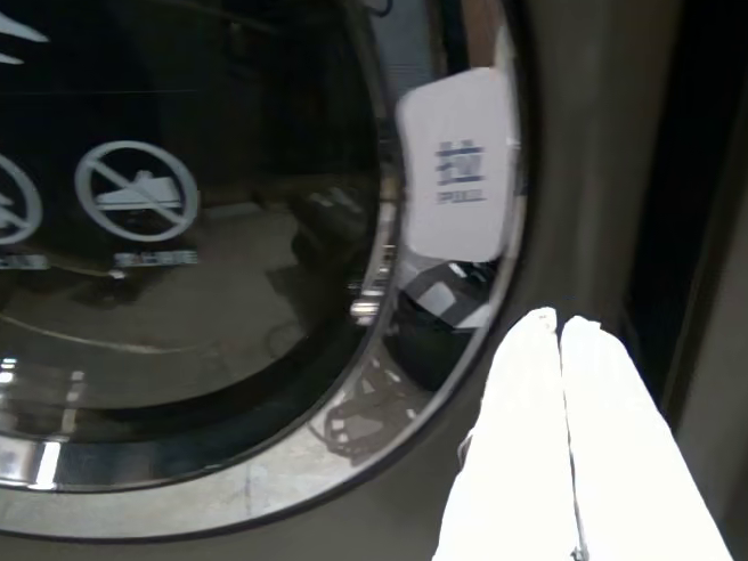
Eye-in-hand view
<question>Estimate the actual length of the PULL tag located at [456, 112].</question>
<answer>9.3 cm.</answer>
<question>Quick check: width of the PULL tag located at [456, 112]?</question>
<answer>5.2 cm.</answer>
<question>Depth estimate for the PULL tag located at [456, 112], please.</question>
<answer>33.8 cm.</answer>
